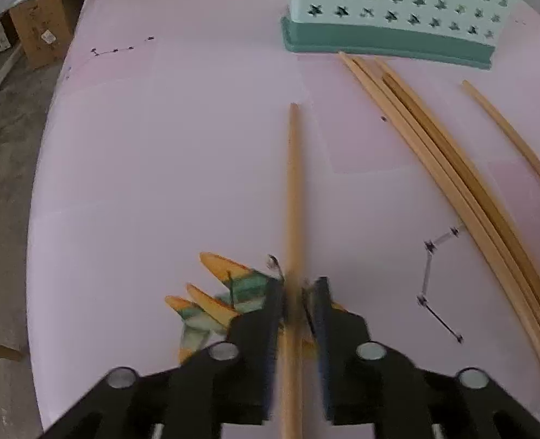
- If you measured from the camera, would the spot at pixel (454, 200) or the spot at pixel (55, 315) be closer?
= spot at pixel (55, 315)
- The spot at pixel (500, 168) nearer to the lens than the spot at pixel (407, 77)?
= Yes
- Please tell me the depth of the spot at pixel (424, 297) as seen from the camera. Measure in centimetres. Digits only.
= 13.3
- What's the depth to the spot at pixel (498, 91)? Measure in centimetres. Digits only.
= 21.4
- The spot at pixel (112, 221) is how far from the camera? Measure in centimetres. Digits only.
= 15.1
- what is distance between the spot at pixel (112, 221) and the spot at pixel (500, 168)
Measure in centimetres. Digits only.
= 22.4
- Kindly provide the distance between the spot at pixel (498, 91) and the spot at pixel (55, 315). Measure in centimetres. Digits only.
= 33.6
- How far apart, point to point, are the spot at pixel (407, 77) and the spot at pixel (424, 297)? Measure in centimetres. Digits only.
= 15.9
